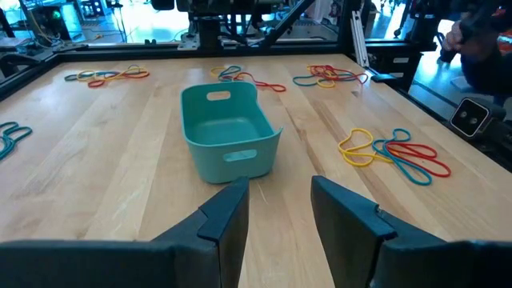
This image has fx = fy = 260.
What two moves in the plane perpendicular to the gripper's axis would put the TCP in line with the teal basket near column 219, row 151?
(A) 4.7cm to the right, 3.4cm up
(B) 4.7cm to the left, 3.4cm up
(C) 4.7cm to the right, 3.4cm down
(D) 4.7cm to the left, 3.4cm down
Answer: D
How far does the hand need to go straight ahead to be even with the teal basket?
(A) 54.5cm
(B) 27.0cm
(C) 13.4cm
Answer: C
